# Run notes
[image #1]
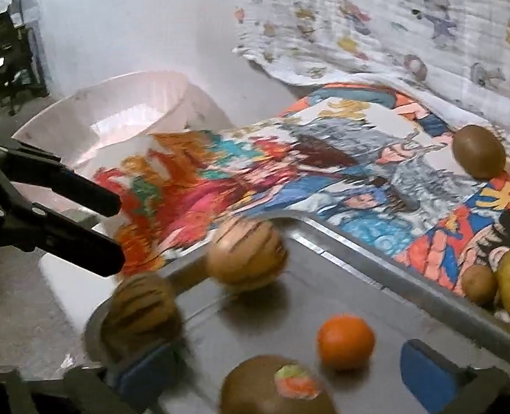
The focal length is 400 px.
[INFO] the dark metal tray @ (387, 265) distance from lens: 0.277 m.
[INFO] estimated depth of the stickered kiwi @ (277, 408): 0.160 m.
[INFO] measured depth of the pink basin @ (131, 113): 1.178 m.
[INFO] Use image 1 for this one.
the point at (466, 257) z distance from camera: 0.290 m.
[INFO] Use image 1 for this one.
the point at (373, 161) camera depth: 0.422 m.
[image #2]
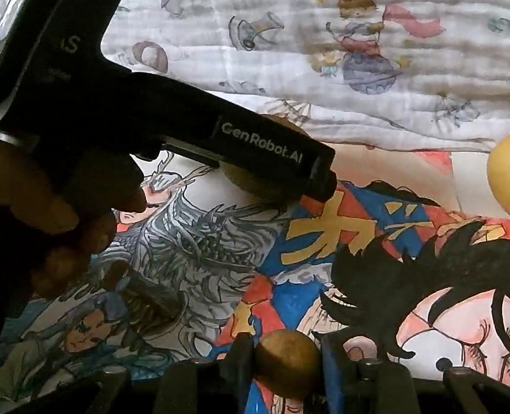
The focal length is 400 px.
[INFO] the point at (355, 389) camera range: 0.090 m.
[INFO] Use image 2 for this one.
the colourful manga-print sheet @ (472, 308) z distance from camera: 0.167 m.
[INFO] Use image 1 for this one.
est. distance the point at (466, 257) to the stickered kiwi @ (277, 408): 0.211 m.
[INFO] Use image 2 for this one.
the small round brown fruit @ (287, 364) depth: 0.124 m.
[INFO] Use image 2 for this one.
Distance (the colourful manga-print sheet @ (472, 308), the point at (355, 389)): 0.109 m.
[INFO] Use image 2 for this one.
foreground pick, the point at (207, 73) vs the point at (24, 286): The point at (24, 286).
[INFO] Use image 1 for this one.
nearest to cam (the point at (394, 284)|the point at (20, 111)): The point at (394, 284).
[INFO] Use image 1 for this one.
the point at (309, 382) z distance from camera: 0.172 m.
